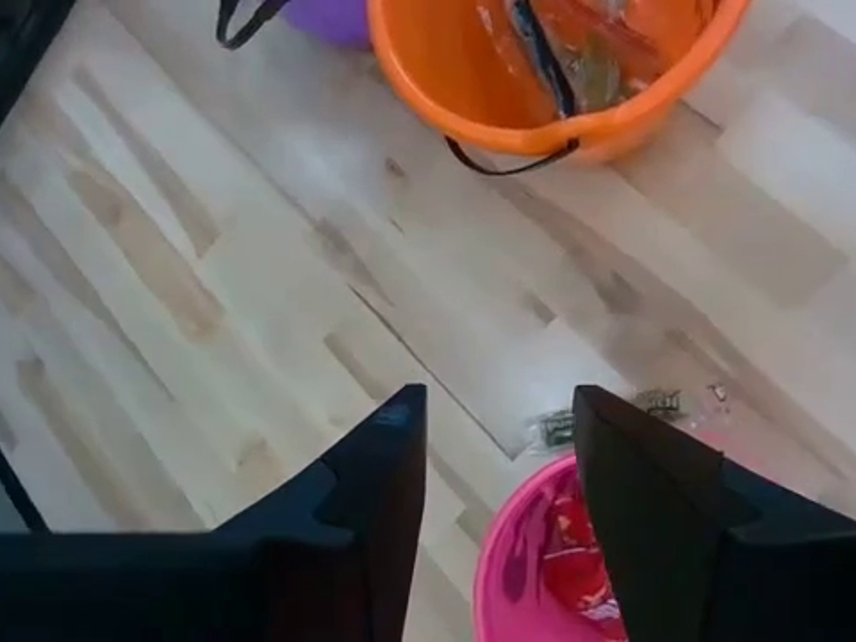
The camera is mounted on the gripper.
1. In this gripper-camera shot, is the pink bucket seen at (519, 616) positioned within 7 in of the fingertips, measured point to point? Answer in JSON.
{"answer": false}
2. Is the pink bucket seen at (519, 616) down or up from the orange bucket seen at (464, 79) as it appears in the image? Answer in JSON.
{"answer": "down"}
